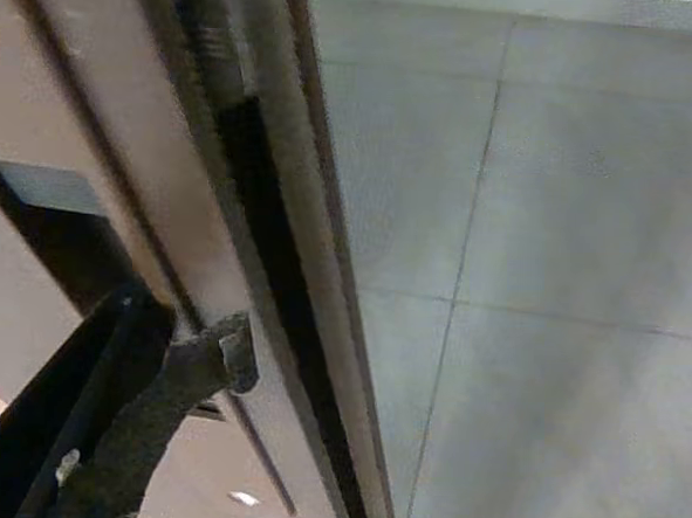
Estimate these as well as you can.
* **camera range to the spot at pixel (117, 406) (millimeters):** 176
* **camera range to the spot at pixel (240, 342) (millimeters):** 223
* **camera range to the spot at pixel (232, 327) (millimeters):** 223
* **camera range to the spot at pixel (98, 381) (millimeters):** 172
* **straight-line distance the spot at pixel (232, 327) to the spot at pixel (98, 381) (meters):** 0.056
